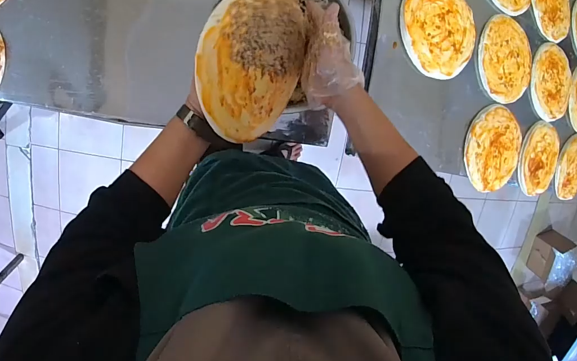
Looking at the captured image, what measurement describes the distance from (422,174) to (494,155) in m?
0.431

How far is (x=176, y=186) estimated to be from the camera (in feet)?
1.316

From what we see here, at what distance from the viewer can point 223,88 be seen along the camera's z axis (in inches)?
14.80

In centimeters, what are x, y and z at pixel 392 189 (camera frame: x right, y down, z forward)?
(13.2, 1.4, 42.5)

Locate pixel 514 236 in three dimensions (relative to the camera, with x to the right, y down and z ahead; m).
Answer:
(1.440, 0.394, 1.807)

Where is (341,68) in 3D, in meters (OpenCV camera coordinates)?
(0.068, -0.133, 0.404)

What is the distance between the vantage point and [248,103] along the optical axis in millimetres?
416

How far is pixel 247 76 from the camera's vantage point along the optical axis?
0.395m

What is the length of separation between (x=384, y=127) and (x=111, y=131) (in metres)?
1.054

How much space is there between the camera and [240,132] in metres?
0.429

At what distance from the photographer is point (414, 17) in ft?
1.862

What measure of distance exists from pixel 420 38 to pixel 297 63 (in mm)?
284

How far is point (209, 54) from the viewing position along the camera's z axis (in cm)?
34.6

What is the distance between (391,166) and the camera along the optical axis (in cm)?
42.1

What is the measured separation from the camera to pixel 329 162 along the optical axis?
1.397m
